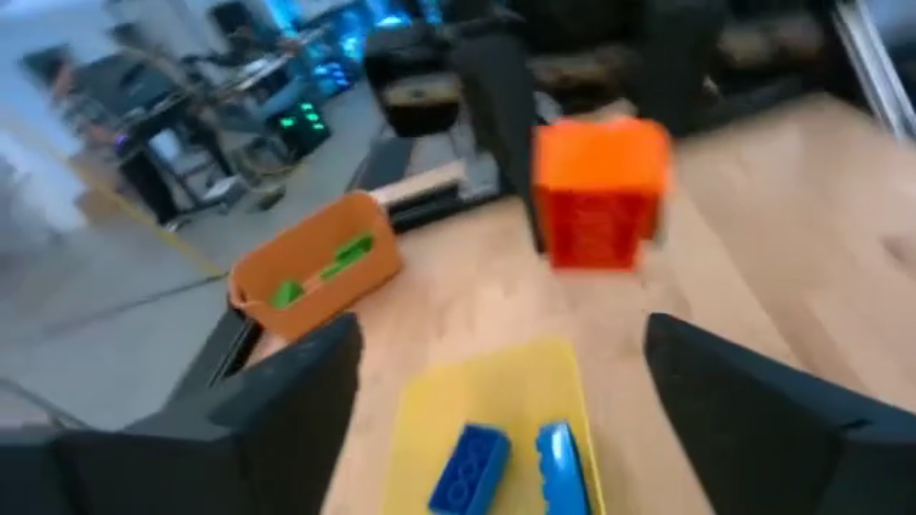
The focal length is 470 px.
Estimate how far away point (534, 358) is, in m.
0.310
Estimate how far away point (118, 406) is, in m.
2.337
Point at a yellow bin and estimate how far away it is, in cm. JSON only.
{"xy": [513, 388], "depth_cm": 32.6}
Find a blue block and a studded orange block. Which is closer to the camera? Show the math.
Blue block: pixel (465, 487), depth ≈ 30.2 cm
Studded orange block: pixel (603, 162), depth ≈ 10.2 cm
Depths: 10.2 < 30.2
Closer to the camera: studded orange block
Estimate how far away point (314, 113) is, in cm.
485.2
